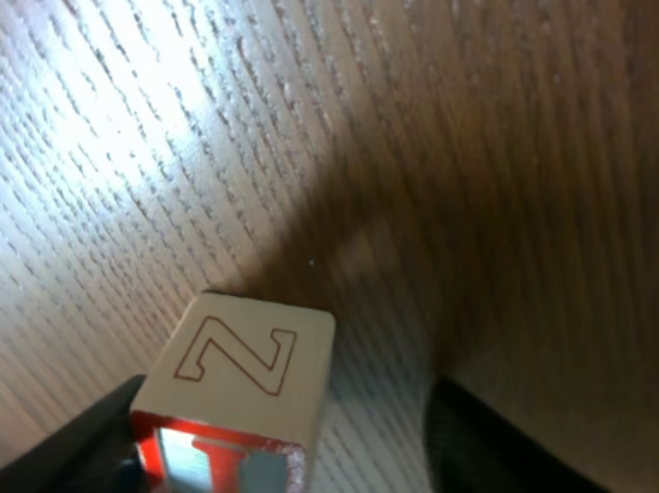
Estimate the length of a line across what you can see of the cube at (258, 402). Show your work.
Physical size ~ 2.9 cm
Opposite edges: (144, 386), (321, 412)
Size in the image = sqrt((321 - 144)**2 + (412 - 386)**2) = 179 px
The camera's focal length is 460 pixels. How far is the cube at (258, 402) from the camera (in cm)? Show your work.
Depth = focal length * physical size / size in the image = 460 * 2.9 / 179 = 7.5 cm
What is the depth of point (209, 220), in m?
0.09
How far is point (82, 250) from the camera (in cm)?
10.0
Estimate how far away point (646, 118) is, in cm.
6.3
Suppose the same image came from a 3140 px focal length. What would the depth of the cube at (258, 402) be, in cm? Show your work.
Depth = focal length * physical size / size in the image = 3140 * 2.9 / 179 = 50.9 cm
